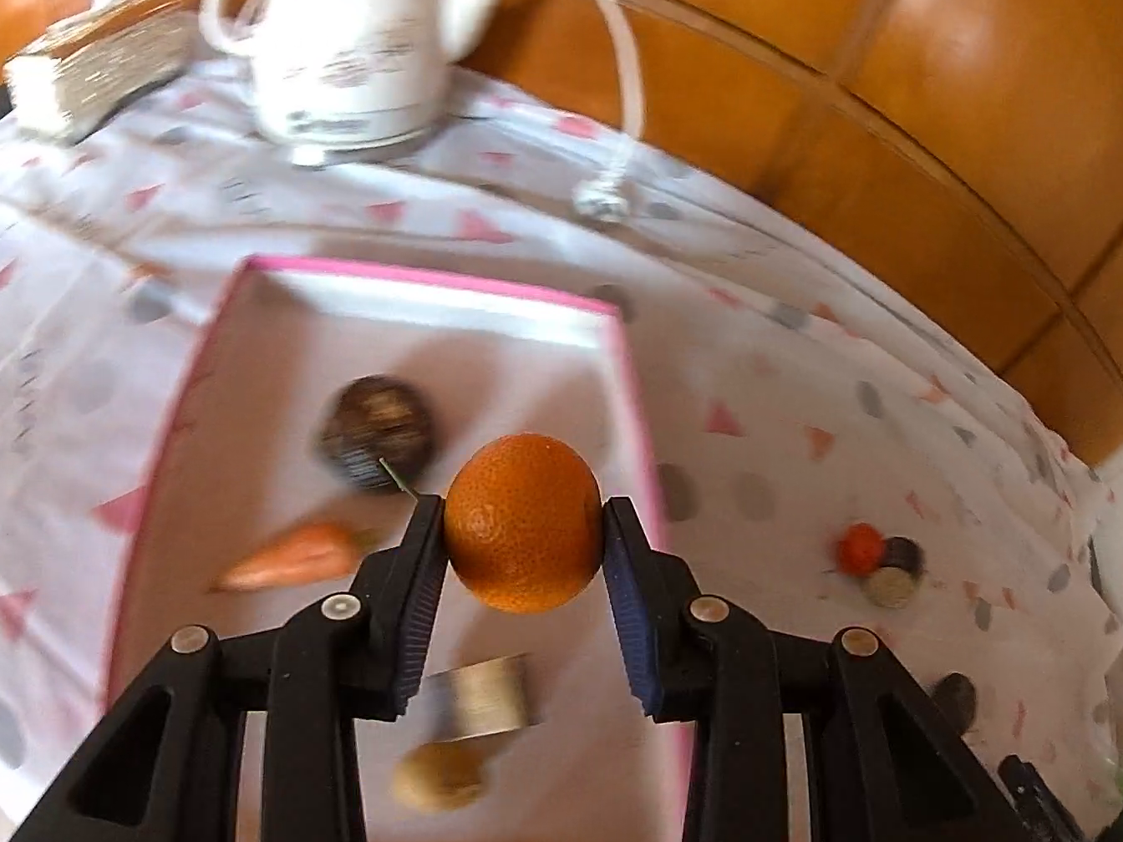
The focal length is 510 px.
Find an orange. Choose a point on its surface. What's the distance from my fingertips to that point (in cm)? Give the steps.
Where the fingertips would meet: at (521, 508), depth ≈ 13.1 cm
Orange: at (524, 503), depth ≈ 9.9 cm
Forward = object depth − fingertip depth = 9.9 − 13.1 = -3.2 cm
Right of the fingertips ≈ 0.1 cm
Down from the fingertips ≈ -0.9 cm
Straight-line distance = √(forward² + right² + down²) = √((-3.2)² + 0.1² + (-0.9)²) = 3.3 cm
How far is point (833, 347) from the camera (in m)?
0.327
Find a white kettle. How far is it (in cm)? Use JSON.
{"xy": [361, 28], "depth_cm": 26.0}
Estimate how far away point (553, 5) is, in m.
0.348
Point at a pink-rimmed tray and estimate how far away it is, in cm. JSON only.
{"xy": [589, 786], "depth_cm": 14.1}
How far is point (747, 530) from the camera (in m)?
0.233
